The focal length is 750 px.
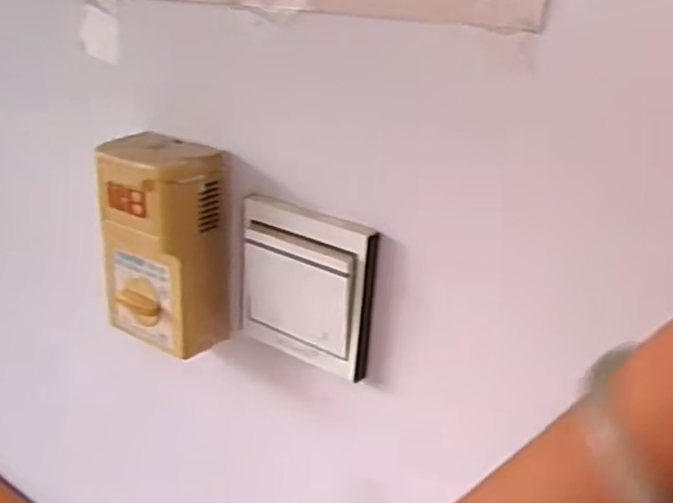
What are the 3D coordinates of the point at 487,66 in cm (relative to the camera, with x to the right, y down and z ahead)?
(6.4, -8.0, 33.7)

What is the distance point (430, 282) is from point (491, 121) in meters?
0.086

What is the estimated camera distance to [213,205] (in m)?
0.433

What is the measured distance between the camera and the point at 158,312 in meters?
0.452

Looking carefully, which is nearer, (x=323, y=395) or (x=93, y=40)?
(x=93, y=40)

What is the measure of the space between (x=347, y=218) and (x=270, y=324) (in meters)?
0.082

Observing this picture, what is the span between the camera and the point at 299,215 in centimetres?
41.1

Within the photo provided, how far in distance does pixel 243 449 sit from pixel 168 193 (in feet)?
1.888

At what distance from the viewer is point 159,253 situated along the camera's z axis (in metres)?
0.431

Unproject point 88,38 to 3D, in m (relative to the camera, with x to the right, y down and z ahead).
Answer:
(-0.161, -0.139, 0.472)

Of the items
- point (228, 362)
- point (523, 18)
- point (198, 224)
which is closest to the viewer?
point (523, 18)

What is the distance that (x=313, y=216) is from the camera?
16.10 inches

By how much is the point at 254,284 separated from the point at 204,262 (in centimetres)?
3.4

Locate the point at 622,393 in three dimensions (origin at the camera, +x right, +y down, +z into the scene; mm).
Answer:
(77, 39, 218)

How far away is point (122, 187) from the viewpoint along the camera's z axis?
41.9 cm

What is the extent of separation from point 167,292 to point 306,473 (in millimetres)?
549

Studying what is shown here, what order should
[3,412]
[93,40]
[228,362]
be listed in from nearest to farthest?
[93,40], [228,362], [3,412]

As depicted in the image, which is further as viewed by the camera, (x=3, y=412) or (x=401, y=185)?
(x=3, y=412)

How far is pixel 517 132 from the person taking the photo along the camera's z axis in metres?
0.339

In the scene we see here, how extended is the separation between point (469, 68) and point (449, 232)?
77 mm

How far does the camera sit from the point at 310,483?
93.4 centimetres

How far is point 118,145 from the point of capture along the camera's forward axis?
1.445 feet

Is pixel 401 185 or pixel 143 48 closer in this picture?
pixel 401 185
